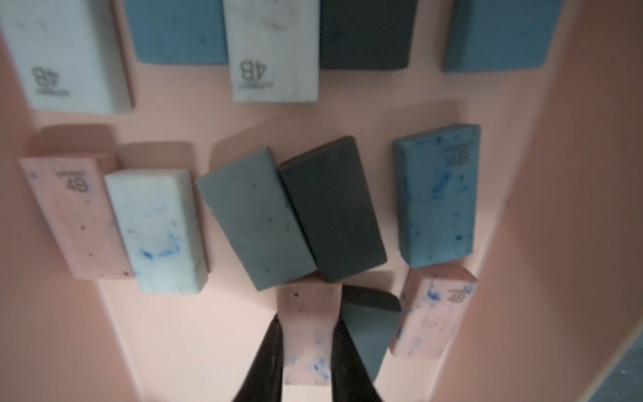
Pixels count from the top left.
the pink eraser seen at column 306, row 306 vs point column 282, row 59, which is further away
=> pink eraser seen at column 306, row 306
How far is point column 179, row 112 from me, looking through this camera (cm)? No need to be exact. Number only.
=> 7
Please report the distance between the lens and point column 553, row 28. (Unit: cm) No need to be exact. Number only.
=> 6
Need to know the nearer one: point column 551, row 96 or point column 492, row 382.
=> point column 551, row 96
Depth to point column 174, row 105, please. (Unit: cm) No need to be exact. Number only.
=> 7
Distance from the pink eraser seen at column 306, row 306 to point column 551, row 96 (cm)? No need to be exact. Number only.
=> 11
